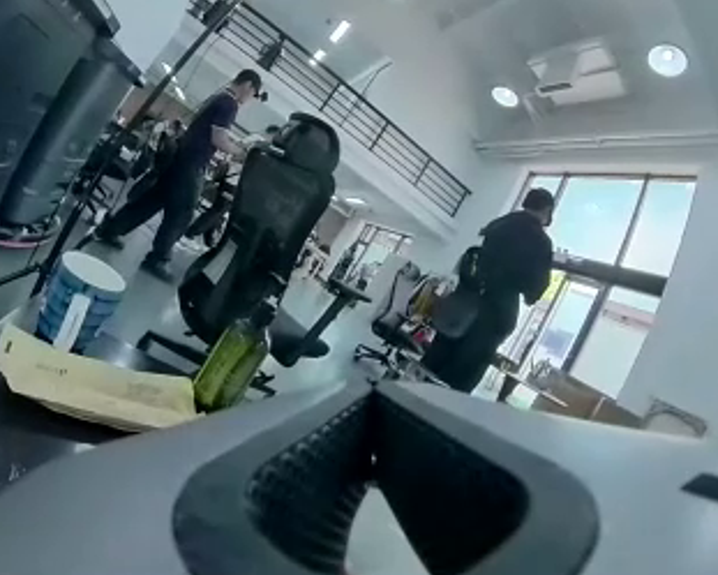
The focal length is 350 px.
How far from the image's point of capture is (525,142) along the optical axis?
626.9cm

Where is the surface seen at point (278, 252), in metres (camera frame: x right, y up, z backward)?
(-0.265, 0.108, -1.130)

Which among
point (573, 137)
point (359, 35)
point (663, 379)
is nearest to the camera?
point (663, 379)

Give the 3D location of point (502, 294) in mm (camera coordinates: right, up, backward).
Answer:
(786, -58, -1863)

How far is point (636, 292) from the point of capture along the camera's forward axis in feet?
14.468

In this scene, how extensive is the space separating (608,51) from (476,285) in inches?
201.92

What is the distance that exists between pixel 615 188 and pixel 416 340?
472.2 cm

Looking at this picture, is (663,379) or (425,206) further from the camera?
(425,206)

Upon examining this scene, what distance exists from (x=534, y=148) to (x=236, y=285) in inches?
277.96

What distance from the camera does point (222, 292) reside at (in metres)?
1.167

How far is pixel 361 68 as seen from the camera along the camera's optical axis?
21.025ft

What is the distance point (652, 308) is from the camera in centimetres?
410.7

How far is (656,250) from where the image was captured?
424.1cm

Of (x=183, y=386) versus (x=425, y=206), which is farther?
(x=425, y=206)

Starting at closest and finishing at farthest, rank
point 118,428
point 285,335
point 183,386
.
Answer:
point 118,428 < point 183,386 < point 285,335

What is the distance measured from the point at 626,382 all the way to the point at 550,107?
17.273 feet

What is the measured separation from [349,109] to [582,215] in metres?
4.912

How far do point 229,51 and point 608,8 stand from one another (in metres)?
6.655

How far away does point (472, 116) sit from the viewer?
7300 mm

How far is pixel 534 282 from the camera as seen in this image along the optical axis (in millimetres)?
1972

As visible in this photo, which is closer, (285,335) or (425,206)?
(285,335)

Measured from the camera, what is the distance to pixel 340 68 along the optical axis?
21.091 feet

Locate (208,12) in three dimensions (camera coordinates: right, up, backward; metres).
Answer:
(-2.996, 5.095, -5.049)
